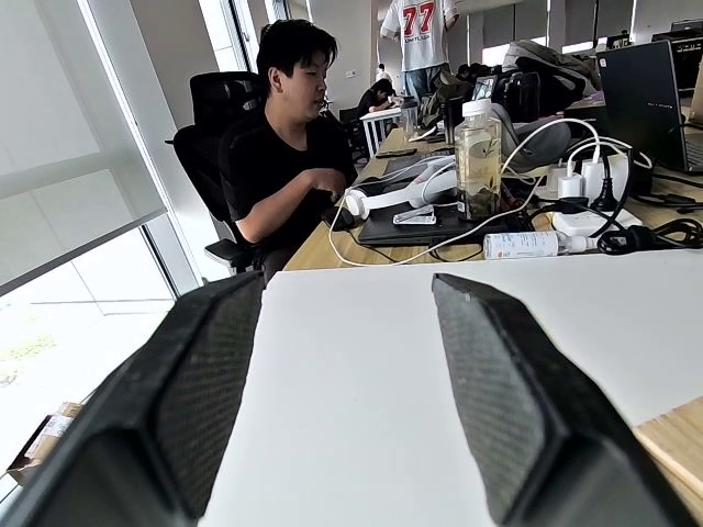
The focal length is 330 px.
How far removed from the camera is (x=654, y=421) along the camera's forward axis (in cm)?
21.2

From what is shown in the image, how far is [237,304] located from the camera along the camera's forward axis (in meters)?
0.080

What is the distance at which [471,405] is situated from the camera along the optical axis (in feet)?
0.243

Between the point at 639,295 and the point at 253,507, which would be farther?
the point at 639,295

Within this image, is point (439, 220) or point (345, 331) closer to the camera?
point (345, 331)

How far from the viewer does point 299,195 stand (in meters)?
0.960

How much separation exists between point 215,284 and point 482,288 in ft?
0.216

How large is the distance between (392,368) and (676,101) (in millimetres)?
731

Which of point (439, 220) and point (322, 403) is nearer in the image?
point (322, 403)

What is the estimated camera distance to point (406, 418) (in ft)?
0.927

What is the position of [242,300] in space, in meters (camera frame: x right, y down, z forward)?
(-0.027, 0.007, 0.083)

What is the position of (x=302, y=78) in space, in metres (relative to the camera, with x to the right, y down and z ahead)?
(-0.132, -0.548, 0.946)

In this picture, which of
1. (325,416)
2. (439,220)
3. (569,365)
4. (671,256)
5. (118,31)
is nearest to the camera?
(569,365)

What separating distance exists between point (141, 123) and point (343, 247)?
1.178 meters

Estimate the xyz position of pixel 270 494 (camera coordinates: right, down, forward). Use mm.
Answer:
(-59, 167, 250)

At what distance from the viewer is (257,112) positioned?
40.71 inches

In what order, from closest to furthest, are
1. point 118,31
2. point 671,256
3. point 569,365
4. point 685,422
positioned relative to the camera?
point 569,365 → point 685,422 → point 671,256 → point 118,31

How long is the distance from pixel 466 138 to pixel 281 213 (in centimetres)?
58.8

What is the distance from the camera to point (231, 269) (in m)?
1.119

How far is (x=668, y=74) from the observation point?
58.7 centimetres

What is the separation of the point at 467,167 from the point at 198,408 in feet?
1.785

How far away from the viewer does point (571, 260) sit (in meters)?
0.441

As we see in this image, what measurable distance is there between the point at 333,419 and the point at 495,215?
0.426 meters
